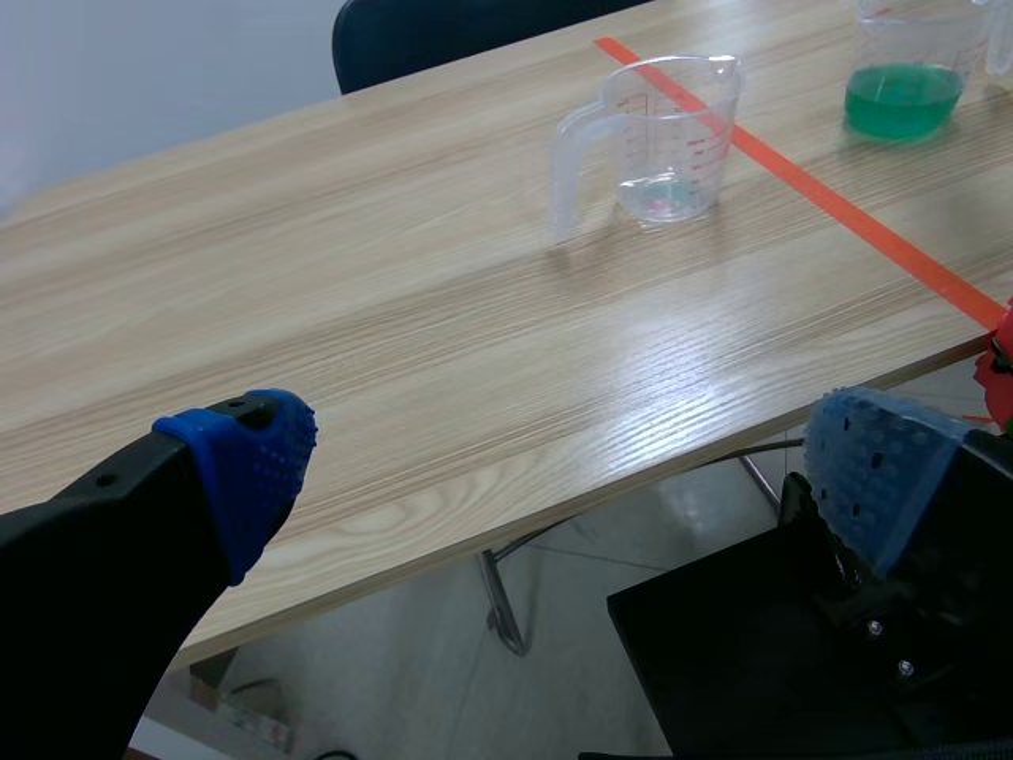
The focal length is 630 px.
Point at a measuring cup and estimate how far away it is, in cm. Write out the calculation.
Pixel: (652, 95)
Endpoints: (633, 65), (659, 223)
Size in the image = √((659 - 633)² + (223 - 65)²) = 160 px
Real size ≈ 11.1 cm
Distance from the camera = focal length × real size / size in the image = 630 × 11.1 / 160 = 43.7 cm
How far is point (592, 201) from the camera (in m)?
0.48
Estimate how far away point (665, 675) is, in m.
0.46
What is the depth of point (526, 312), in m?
0.41
